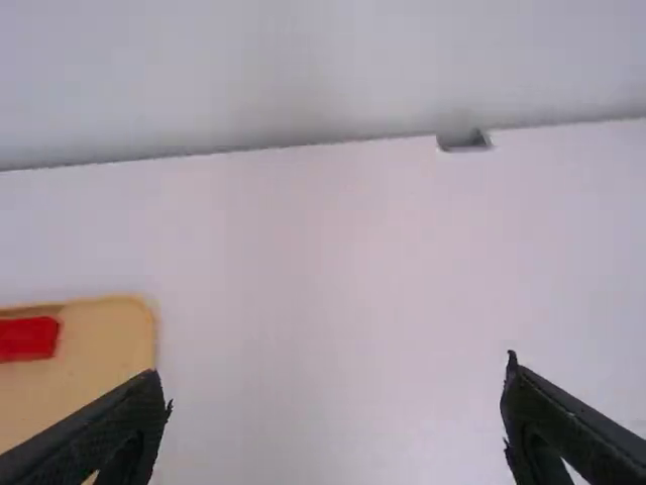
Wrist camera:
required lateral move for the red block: left
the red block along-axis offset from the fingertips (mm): 186
